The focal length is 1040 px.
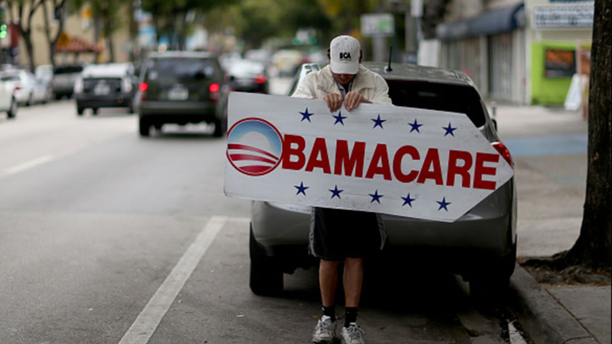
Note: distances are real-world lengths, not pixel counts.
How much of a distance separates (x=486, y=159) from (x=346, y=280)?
3.51ft

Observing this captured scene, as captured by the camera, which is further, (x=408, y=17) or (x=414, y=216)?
(x=408, y=17)

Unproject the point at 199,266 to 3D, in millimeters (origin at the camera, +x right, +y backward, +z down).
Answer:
(-875, -8516, 773)

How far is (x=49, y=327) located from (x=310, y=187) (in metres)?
1.85

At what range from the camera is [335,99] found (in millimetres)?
5887

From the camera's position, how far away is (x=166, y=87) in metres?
21.7

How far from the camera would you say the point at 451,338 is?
6.48 m

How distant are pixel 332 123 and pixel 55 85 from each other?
4148 centimetres

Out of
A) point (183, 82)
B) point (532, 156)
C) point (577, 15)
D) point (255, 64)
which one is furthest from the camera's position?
point (255, 64)

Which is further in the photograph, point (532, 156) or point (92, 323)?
point (532, 156)

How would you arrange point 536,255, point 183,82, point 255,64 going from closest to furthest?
1. point 536,255
2. point 183,82
3. point 255,64

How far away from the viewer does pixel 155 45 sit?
76812 millimetres

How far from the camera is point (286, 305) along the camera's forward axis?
283 inches

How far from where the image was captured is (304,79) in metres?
6.14

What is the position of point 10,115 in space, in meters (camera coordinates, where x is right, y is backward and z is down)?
(-8.70, -30.64, -1.67)

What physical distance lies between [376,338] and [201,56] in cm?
1626

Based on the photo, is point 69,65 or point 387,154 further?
point 69,65

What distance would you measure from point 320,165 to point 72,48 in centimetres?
6291

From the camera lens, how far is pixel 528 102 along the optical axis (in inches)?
1273

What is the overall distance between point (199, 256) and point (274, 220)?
2.44 m

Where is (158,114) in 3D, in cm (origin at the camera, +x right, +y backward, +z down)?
(-309, -2173, -120)

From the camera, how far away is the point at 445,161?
236 inches

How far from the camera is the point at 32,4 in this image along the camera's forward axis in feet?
158
